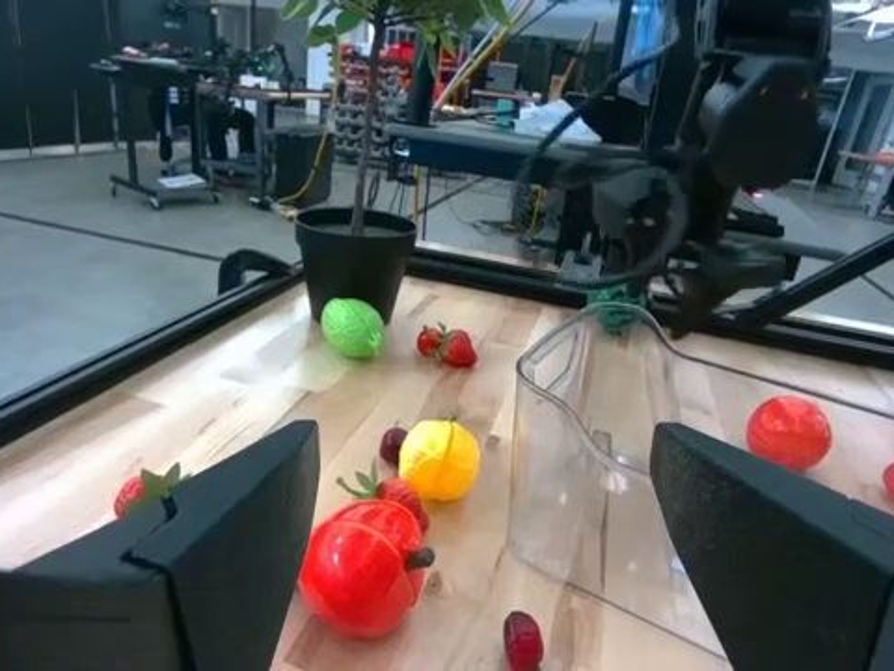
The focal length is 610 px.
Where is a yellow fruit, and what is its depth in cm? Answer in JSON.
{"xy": [438, 453], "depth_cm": 36.1}
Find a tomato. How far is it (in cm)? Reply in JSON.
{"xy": [367, 558], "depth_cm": 25.7}
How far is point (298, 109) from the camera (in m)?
4.424
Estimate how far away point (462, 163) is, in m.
1.075
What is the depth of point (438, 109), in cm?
120.6
